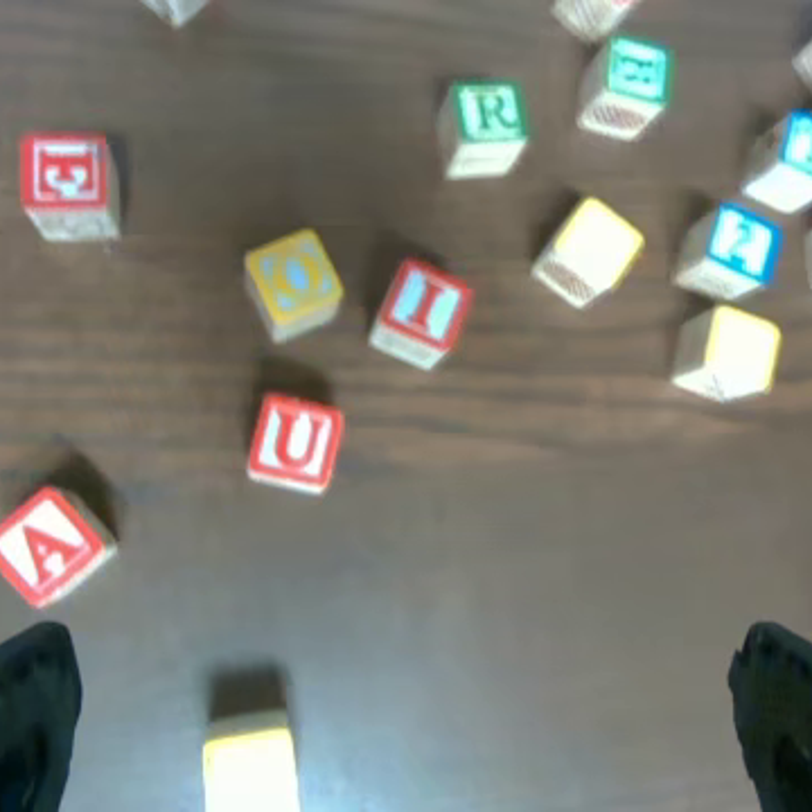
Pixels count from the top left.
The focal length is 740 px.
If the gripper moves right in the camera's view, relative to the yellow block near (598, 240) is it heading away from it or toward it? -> Toward it
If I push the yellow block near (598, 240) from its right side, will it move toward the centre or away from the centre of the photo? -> Toward the centre
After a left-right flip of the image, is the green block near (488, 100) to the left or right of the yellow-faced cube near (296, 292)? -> Left
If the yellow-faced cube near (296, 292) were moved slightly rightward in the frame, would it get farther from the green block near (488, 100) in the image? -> No
